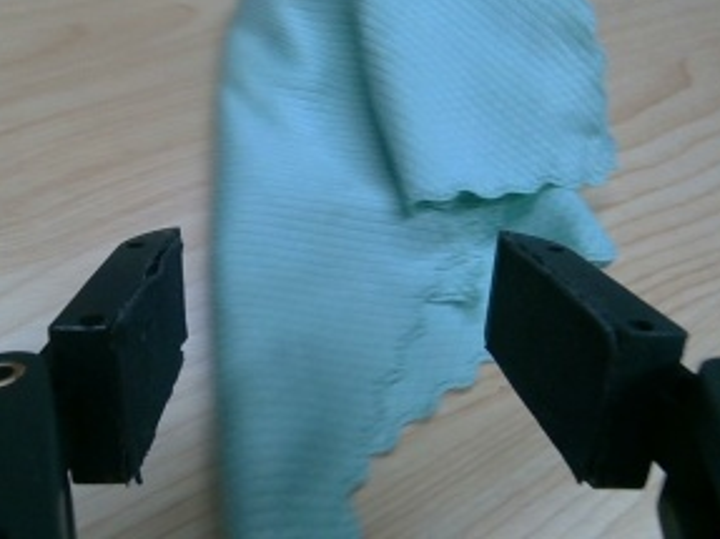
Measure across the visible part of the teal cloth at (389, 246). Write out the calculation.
True size ≈ 12.1 cm
Endpoints: (214, 246), (610, 246)
Size in pixels = 610 - 214 = 396 px
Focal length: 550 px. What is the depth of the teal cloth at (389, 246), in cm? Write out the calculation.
Depth = focal length * true size / size in pixels = 550 * 12.1 / 396 = 16.8 cm
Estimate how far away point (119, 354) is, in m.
0.068
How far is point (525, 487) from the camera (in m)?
0.128
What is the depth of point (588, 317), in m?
0.072
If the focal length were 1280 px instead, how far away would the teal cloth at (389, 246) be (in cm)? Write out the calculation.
Depth = focal length * true size / size in pixels = 1280 * 12.1 / 396 = 39.1 cm
